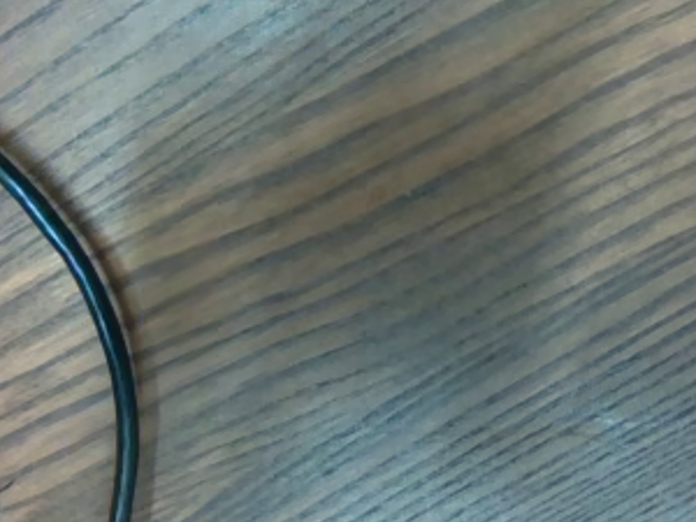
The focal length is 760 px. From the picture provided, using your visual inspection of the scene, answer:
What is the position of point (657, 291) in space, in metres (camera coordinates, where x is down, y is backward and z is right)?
(0.007, -0.181, 0.075)

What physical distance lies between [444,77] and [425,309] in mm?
55

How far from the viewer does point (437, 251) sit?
17.9 cm

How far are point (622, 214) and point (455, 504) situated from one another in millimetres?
84

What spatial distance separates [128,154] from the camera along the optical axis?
0.17m

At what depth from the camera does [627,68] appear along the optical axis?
16.7 centimetres

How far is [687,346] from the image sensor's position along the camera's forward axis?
185mm

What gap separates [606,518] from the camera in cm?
19.7

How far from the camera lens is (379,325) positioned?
0.18 m

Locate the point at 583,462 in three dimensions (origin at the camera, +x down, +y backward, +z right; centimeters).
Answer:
(5.1, -19.3, 5.9)

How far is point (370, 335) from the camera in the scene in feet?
0.60

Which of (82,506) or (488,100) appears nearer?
(488,100)

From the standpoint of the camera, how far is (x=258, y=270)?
0.18 m

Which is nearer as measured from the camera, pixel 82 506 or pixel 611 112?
pixel 611 112

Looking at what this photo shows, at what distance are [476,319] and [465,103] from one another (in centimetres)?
5.2

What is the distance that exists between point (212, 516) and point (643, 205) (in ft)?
0.43

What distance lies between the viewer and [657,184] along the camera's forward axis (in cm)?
17.4

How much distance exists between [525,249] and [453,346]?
29mm

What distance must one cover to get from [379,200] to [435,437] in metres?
0.06

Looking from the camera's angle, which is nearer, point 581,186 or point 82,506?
point 581,186

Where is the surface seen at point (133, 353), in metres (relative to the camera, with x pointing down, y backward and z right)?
(0.022, -0.186, -0.052)
